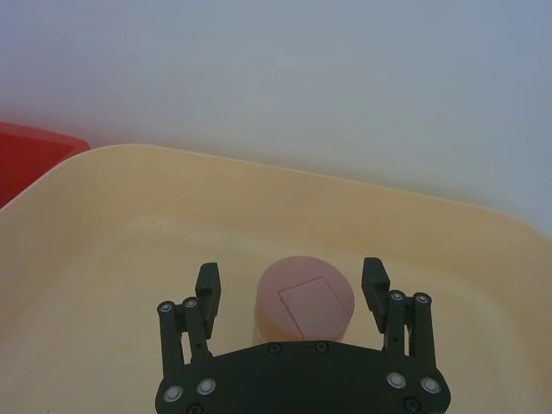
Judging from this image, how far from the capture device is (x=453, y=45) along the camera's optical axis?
0.199 meters

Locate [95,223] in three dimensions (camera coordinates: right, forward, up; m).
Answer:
(-0.145, 0.268, -0.014)

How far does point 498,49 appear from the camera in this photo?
19.4 centimetres

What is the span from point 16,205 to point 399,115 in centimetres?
24.9

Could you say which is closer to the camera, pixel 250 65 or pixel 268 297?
pixel 268 297

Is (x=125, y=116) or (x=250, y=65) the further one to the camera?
(x=125, y=116)

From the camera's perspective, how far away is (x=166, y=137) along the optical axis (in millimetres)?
299

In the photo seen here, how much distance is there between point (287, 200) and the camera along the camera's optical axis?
10.11 inches

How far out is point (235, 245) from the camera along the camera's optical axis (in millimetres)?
278

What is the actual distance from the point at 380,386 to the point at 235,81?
0.218 metres

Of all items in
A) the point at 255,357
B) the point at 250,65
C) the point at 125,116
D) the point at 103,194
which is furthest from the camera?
the point at 125,116

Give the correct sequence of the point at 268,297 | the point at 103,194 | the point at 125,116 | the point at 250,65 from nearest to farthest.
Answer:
the point at 268,297, the point at 250,65, the point at 103,194, the point at 125,116

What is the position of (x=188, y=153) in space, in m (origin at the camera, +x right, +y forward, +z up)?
(-0.064, 0.245, 0.039)

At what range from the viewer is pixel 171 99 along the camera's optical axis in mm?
274

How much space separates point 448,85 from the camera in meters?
0.212

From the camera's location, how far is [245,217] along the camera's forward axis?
271 millimetres

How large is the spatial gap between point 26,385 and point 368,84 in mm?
278

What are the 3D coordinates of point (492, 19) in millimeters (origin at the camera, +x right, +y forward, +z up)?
(120, 186, 104)

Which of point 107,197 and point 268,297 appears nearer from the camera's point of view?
point 268,297

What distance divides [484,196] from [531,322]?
0.096 metres

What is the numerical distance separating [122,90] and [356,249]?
233 mm

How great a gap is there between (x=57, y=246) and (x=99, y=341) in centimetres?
7.4

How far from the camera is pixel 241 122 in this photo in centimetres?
27.0
